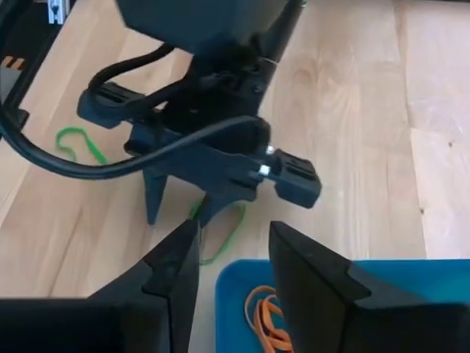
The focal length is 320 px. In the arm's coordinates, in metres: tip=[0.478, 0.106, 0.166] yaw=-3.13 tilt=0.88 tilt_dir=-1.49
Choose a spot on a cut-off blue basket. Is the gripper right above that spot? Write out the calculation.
Cut-off blue basket: pixel (446, 280)
Going straight down, the gripper lands at: (236, 303)
Offset right in the picture ≈ 0.148 m
Offset up in the picture ≈ 0.010 m
Picture right, in the arm's axes = (cos(yaw), sin(yaw)) = (cos(-3.13), sin(-3.13)) = (-1.000, -0.012)
Picture up, in the arm's axes = (-sin(yaw), cos(yaw)) = (0.012, -1.000)
Move = offset right · picture right + offset up · picture up = 0.148 · (-1.000, -0.012) + 0.010 · (0.012, -1.000) = (-0.148, -0.012) m
Goal = tip + move = (0.478, 0.106) + (-0.148, -0.012) = (0.330, 0.094) m
Distance to move = √((-0.148)² + (-0.012)²) = 0.148 m
Lined up (within 0.02 m)? 0.148 ≥ 0.02, so no
